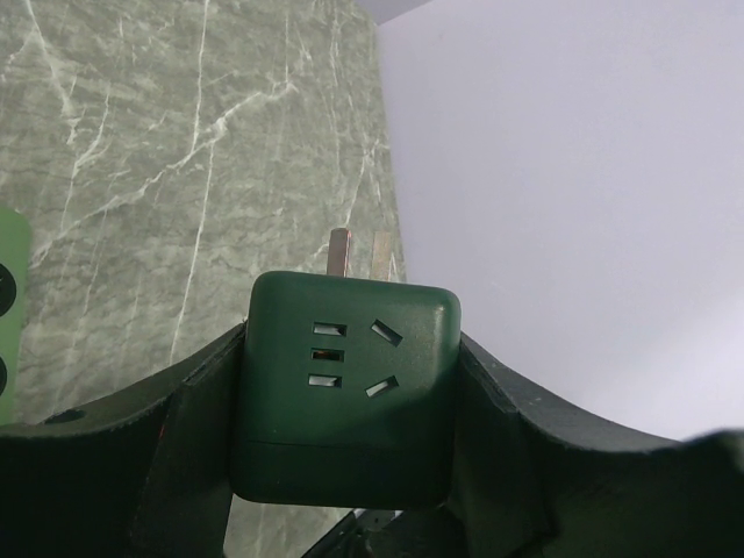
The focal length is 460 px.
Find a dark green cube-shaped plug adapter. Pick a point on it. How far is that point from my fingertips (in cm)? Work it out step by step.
Where the fingertips would meet: pixel (352, 336), depth ≈ 14.9 cm
Dark green cube-shaped plug adapter: pixel (347, 395), depth ≈ 11.0 cm
Forward = object depth - fingertip depth = 11.0 - 14.9 = -3.9 cm
Right of the fingertips ≈ 0.0 cm
Down from the fingertips ≈ 1.0 cm
Distance = √(forward² + right² + down²) = √((-3.9)² + 0.0² + 1.0²) = 4.0 cm
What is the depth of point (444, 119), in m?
0.730
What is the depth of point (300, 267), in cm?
51.1
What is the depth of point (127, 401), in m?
0.084
